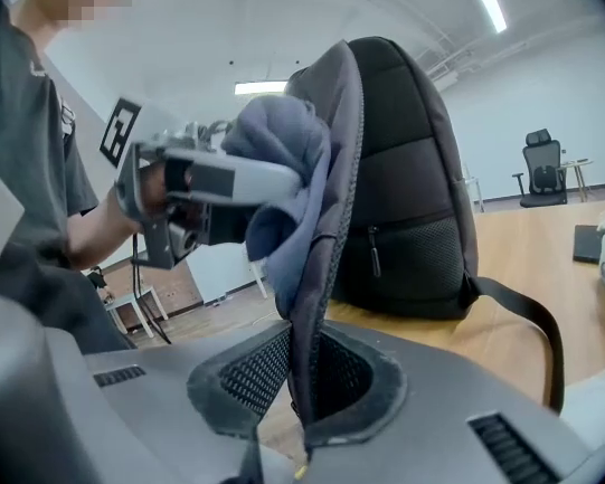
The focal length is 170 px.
**How big is the depth gap between the spot at (396,244) and the bag at (410,177)?**
0.03 m

**How big is the depth gap between the spot at (160,281) and the spot at (438,177)?
A) 2.60 m B) 1.81 m C) 1.26 m**
A

**How big is the depth gap between the spot at (252,286) and the spot at (199,131)?
A) 1.83 m B) 3.19 m**
B

**Distance of the spot at (160,284) from camera < 1.6 m?
A) Yes B) No**
B

**what is distance of the spot at (248,307) to the camera
A) 1.23 m B) 4.77 m C) 2.43 m**
C

**The spot at (252,286) is how far from the bag at (410,177)?
A) 3.51 m B) 2.35 m**
A

**Using depth, how far is the spot at (248,307) from the spot at (396,244)?
A) 2.63 m B) 4.41 m**
A

